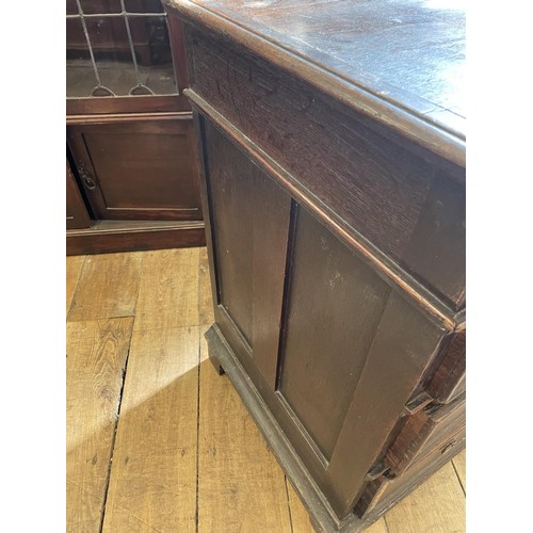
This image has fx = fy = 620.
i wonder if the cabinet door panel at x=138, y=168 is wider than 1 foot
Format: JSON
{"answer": true}
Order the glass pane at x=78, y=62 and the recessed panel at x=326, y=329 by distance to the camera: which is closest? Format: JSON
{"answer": "recessed panel"}
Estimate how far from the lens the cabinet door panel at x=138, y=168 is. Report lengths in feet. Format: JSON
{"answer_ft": 5.9}
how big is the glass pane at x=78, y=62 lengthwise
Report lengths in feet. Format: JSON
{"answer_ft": 0.7}
